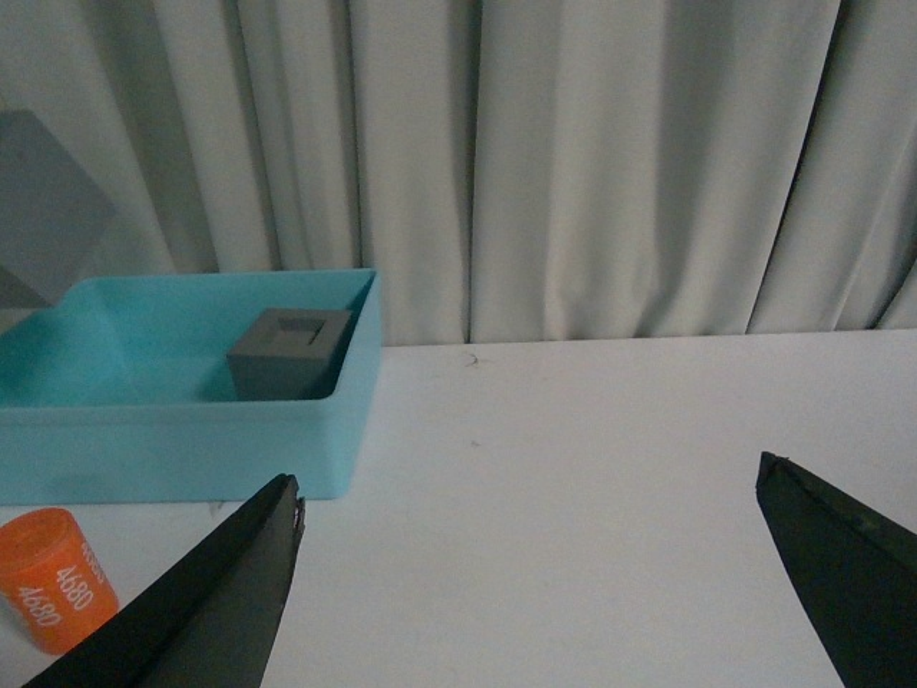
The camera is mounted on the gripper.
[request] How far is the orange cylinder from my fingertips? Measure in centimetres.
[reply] 34 cm
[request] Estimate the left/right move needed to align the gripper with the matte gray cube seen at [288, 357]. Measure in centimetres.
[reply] Left by 15 cm
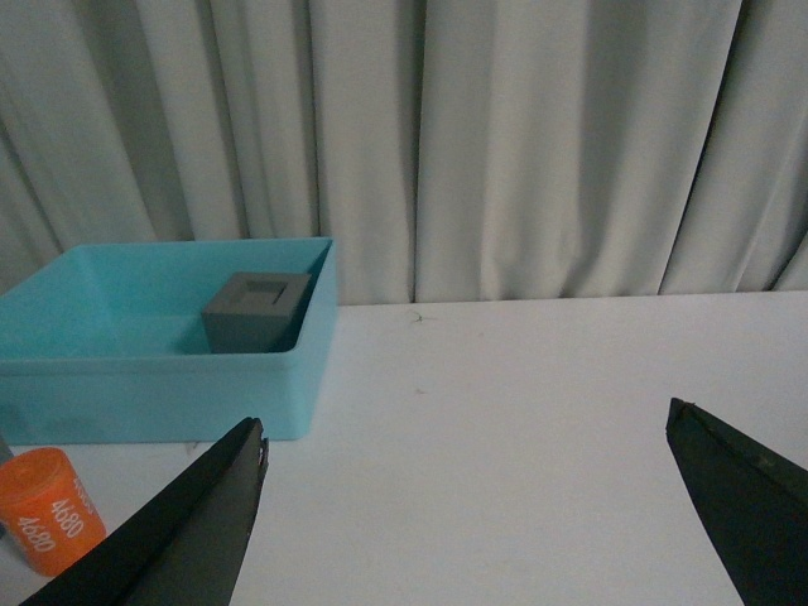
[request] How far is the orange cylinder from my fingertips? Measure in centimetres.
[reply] 34 cm
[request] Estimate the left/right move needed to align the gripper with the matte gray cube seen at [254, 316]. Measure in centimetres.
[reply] Left by 15 cm
